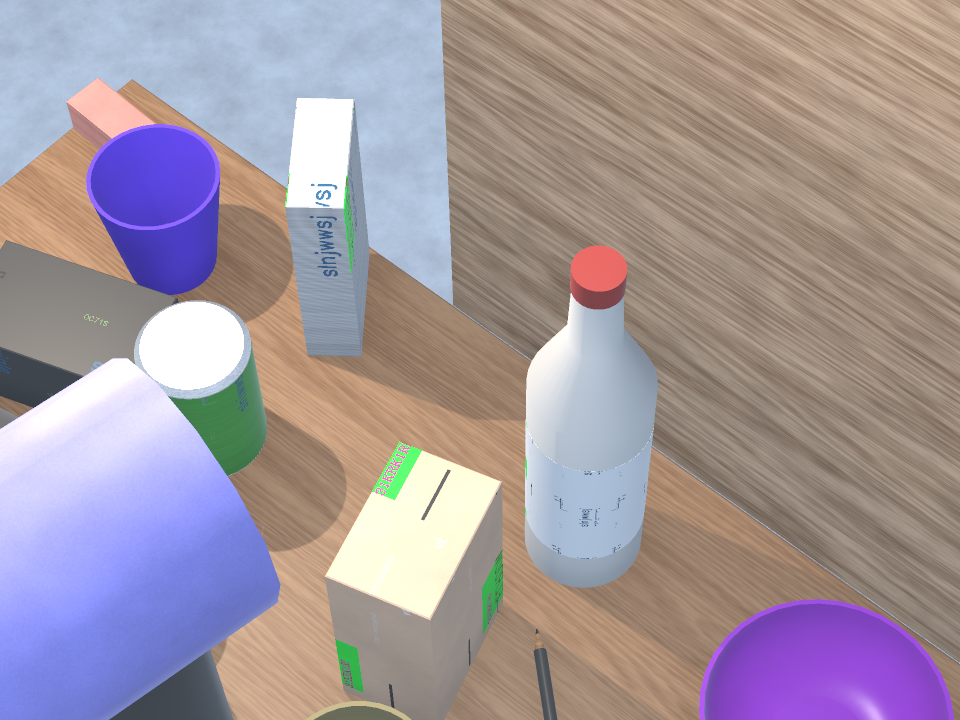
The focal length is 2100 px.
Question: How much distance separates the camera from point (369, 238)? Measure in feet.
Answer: I'd estimate 7.8ft.

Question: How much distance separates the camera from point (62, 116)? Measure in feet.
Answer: I'd estimate 8.1ft.

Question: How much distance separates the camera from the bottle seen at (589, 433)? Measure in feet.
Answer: I'd estimate 3.9ft.

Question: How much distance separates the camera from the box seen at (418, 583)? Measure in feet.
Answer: I'd estimate 3.8ft.

